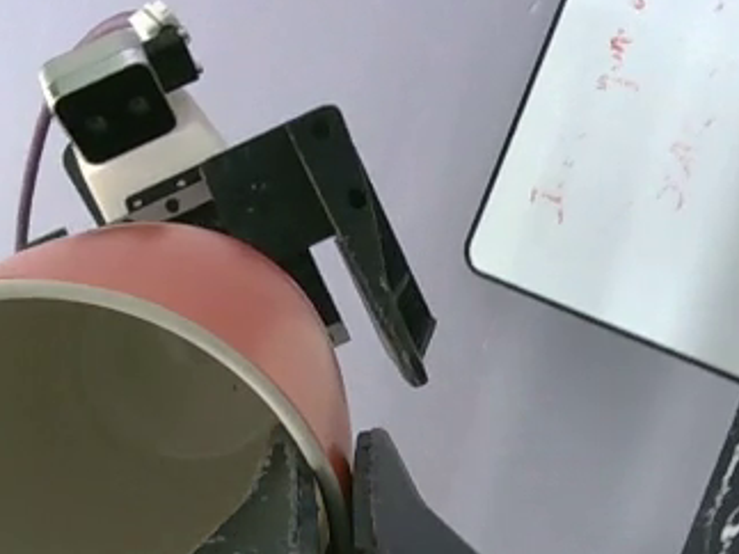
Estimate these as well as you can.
Please tell me the depth of the surface at (451,104) as seen from the camera.
(1) 210.8cm
(2) 341.4cm
(3) 80.4cm
(4) 130.2cm

3

distance the surface at (451,104) and the surface at (252,168)
(1) 46.9cm
(2) 83.7cm

1

Is the surface at (138,431) nearer to the camera than the surface at (252,168), or the other way round?
(1) the surface at (252,168)
(2) the surface at (138,431)

2

the camera and the surface at (81,488) less than 30cm apart?
(1) No
(2) Yes

2

How far off is the surface at (449,266) from the surface at (108,255)?
(1) 132.7cm
(2) 69.5cm

2

Identify the one closer to the camera: the surface at (108,255) or the surface at (730,349).
(1) the surface at (730,349)
(2) the surface at (108,255)

2

